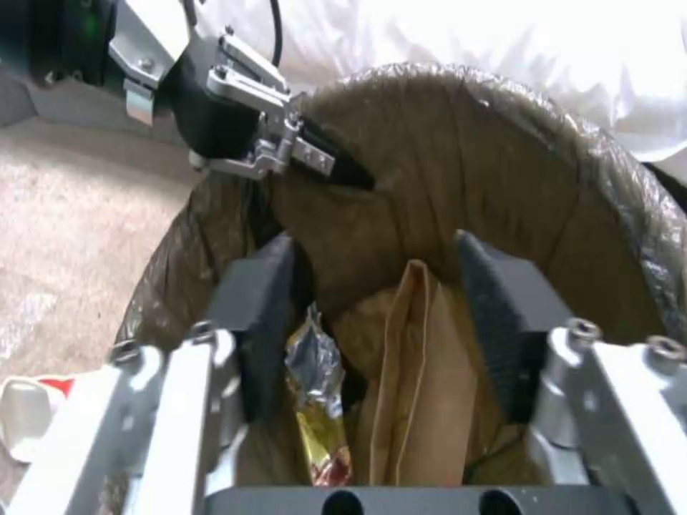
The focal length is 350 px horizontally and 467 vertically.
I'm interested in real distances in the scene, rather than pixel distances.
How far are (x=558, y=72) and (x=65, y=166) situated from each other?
41.66 inches

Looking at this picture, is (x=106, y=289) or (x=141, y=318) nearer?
(x=141, y=318)

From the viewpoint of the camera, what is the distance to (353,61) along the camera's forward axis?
24.85 inches

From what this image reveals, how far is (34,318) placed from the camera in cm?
60.7

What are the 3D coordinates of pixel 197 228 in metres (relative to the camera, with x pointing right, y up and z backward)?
(-0.127, 0.019, -0.302)

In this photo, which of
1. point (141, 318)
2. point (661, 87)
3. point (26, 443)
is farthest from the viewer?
point (661, 87)

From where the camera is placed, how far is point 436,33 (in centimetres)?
58.0

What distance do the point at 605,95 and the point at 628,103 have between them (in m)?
0.04

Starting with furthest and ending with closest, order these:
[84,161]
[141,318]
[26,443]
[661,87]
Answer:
[84,161]
[661,87]
[26,443]
[141,318]

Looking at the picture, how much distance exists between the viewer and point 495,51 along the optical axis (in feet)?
1.89

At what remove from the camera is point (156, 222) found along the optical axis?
778 mm

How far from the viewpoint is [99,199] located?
0.79 meters

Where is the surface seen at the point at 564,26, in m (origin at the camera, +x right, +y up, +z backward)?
(0.351, 0.276, -0.551)

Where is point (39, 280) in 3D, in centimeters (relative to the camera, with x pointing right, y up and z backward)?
(-56.7, -3.2, -65.0)

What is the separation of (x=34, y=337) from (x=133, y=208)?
0.916 feet

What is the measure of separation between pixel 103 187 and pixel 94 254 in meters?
0.17

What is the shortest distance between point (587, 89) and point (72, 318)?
93.5 centimetres

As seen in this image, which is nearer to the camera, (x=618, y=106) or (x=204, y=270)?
(x=204, y=270)

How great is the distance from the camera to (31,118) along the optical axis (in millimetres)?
910

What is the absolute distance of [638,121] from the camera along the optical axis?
1.913 feet

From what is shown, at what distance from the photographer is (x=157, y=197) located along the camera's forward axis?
2.700 ft

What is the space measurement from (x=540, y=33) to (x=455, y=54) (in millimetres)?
132

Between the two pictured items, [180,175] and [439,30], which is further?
[180,175]
